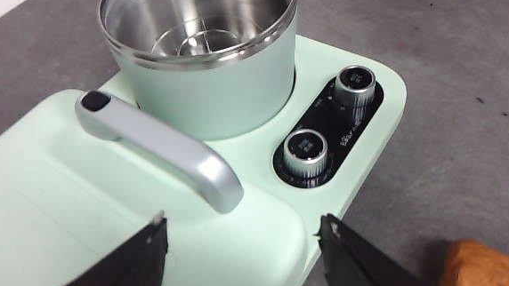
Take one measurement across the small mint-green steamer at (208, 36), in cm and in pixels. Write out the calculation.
Real size ≈ 14.6 cm
Opposite edges: (104, 34), (294, 38)
Size in the image = √((294 - 104)² + (38 - 34)²) = 190 px
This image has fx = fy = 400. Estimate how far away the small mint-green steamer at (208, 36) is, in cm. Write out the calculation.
Distance from the camera = focal length × real size / size in the image = 400 × 14.6 / 190 = 30.7 cm
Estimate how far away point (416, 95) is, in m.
0.427
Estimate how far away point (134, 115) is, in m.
0.275
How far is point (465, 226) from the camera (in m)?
0.333
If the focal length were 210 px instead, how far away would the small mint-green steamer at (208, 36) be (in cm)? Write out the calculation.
Distance from the camera = focal length × real size / size in the image = 210 × 14.6 / 190 = 16.1 cm
